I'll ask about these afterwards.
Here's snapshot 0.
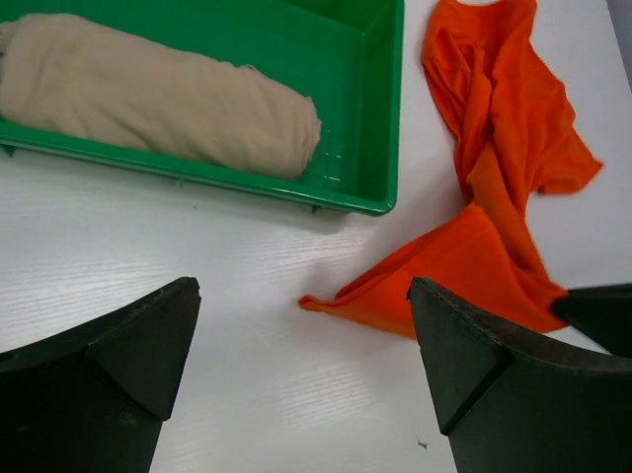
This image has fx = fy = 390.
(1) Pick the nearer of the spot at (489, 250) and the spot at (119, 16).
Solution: spot at (489, 250)
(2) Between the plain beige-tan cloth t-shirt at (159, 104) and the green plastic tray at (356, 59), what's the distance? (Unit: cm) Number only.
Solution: 24.0
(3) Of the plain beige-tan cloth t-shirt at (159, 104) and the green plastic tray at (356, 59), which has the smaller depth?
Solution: plain beige-tan cloth t-shirt
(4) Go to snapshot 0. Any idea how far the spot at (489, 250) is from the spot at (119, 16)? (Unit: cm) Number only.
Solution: 37.3
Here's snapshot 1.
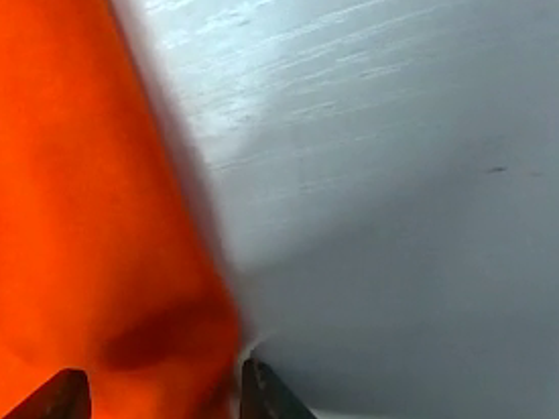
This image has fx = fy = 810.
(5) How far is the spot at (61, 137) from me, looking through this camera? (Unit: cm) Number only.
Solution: 12.4
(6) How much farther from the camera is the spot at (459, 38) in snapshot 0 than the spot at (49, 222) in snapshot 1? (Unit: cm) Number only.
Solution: 35.7
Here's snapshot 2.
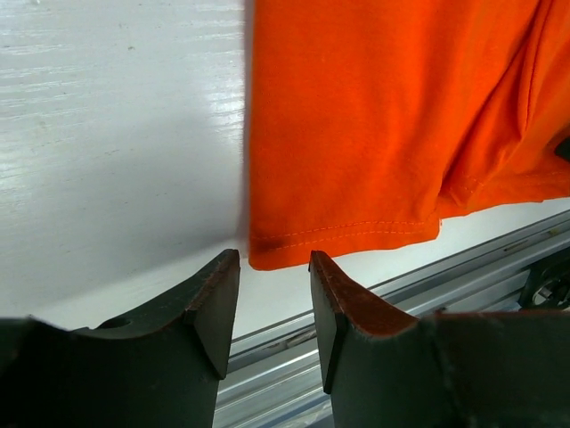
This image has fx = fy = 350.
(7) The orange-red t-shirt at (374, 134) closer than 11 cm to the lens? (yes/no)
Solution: no
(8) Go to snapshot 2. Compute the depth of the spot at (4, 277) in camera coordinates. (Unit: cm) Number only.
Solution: 12.8
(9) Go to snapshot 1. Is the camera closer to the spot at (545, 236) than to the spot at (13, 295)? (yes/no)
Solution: yes
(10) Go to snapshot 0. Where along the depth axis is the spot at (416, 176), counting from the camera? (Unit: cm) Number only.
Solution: 44.0
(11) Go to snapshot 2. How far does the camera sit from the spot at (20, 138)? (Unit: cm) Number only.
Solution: 11.0
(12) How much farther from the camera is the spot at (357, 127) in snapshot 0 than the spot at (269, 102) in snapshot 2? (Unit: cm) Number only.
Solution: 28.2
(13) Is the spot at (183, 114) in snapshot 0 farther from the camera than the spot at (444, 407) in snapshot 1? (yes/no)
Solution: yes
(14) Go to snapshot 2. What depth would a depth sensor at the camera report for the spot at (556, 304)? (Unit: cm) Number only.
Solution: 34.4
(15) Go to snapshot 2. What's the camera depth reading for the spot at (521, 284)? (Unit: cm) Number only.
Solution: 32.8
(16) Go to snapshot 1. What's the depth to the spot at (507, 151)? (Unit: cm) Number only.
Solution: 10.7
